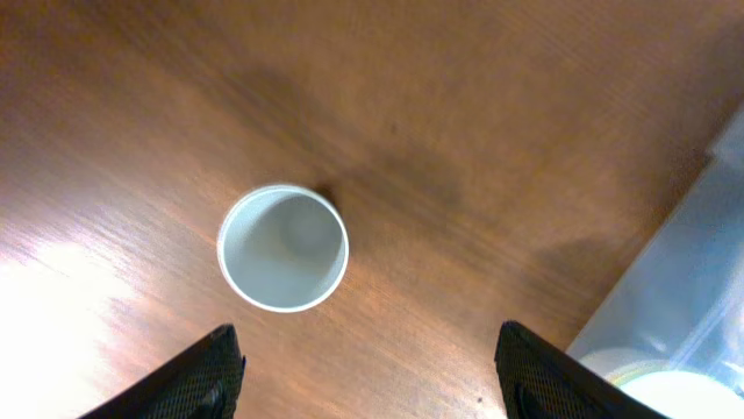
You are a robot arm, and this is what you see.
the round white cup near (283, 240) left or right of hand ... left
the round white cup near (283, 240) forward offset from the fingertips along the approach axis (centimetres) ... 19
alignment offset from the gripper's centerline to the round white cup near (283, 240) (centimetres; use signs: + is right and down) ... -7, 8
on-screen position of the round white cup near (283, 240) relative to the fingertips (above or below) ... above
